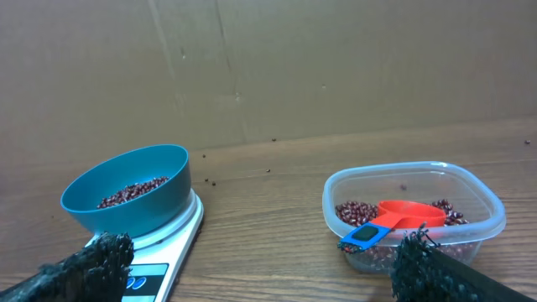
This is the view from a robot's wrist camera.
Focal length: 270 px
**Compute the distance between the fingertips and the bowl located at column 135, row 217. Measure in millimeters. Answer in JSON.**
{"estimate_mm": 275}

**Robot self-check: advance 200 millimeters in gripper direction; still short of the scoop located at column 420, row 212? Answer in JSON.**
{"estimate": false}

**How far should the end effector advance along its axis to be level with the scale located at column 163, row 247, in millimeters? Answer in JSON.**
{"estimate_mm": 190}

